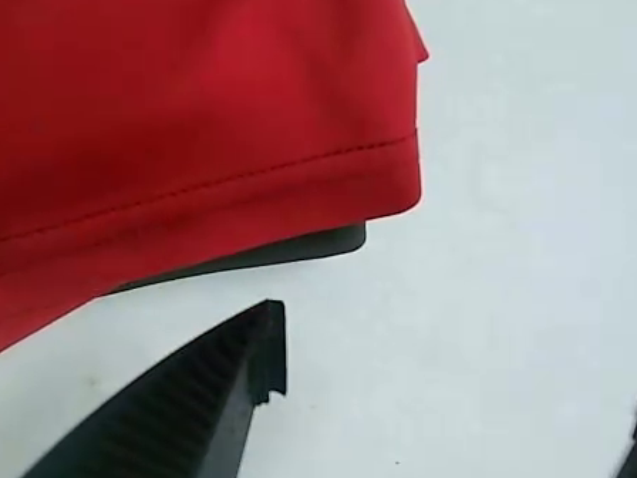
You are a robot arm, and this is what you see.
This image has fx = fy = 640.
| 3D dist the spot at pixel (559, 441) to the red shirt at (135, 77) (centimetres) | 18 |
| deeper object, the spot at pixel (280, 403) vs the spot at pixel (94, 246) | spot at pixel (280, 403) |
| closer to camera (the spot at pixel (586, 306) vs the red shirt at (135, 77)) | red shirt at (135, 77) |
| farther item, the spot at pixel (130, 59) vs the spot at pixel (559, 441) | spot at pixel (559, 441) |
